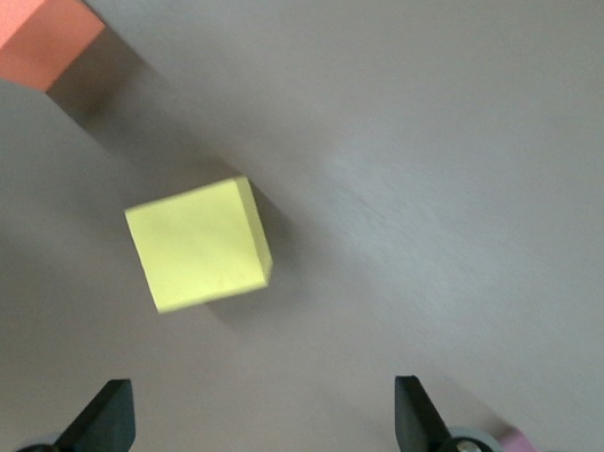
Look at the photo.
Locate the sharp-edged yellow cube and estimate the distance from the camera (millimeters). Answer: <201, 244>, 238 mm
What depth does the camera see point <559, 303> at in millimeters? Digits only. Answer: 310
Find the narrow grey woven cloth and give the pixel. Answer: Not in view
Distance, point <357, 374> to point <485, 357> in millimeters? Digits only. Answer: 90
